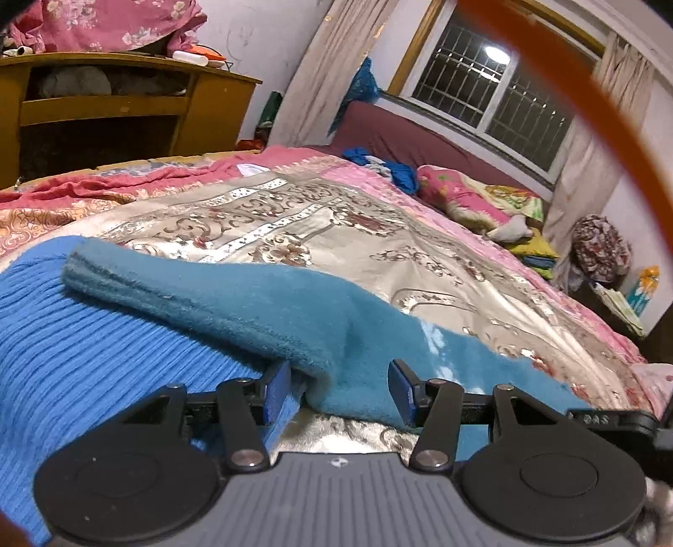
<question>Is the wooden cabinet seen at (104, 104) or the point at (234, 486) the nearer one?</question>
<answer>The point at (234, 486)</answer>
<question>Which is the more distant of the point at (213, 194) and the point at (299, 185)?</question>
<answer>The point at (299, 185)</answer>
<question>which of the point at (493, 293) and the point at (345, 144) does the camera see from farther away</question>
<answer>The point at (345, 144)</answer>
